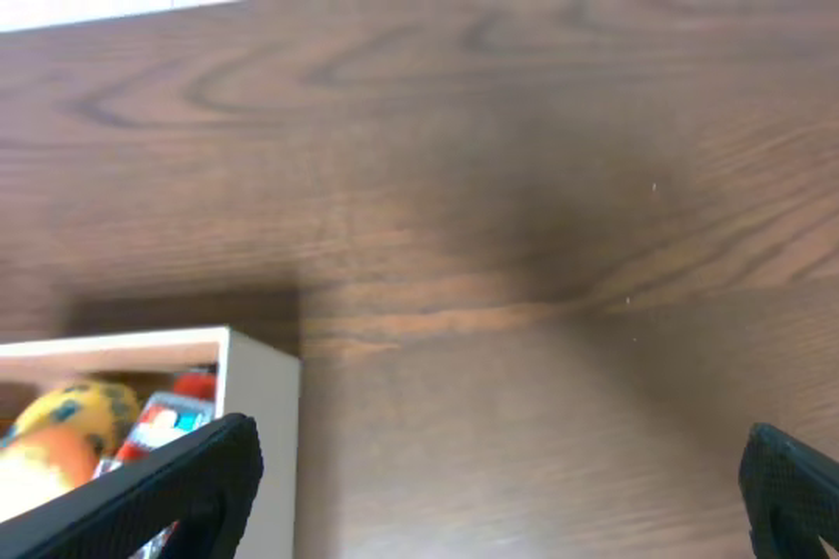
Q: Does the yellow ball @ <90, 406> lie closer than 8 inches to the tips of the claw?
A: no
